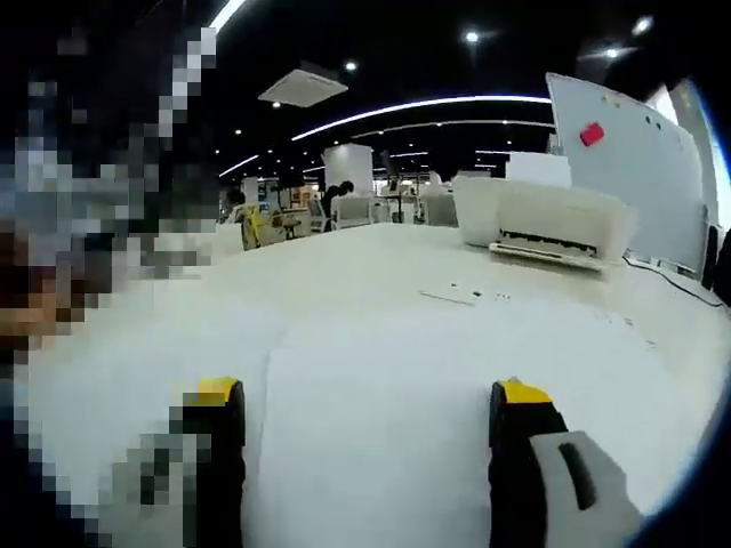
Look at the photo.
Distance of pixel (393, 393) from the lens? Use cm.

11.8 cm.

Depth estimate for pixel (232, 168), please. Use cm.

450.4 cm.

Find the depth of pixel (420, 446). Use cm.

8.3 cm.

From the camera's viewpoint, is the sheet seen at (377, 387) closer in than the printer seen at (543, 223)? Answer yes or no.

Yes.

